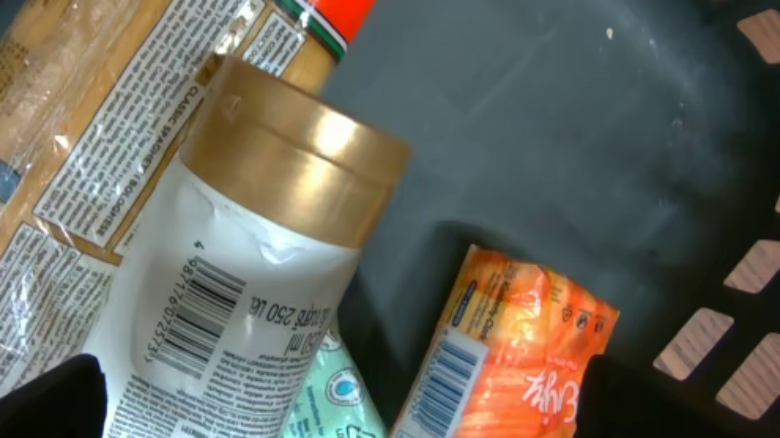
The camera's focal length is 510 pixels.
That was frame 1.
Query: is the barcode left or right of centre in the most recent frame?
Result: left
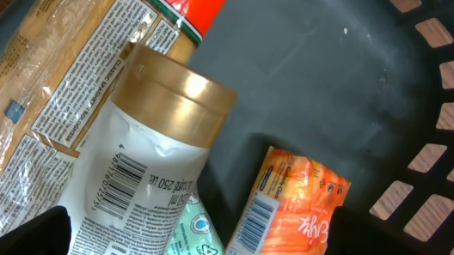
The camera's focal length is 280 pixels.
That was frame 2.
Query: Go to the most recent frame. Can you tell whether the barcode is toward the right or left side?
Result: left
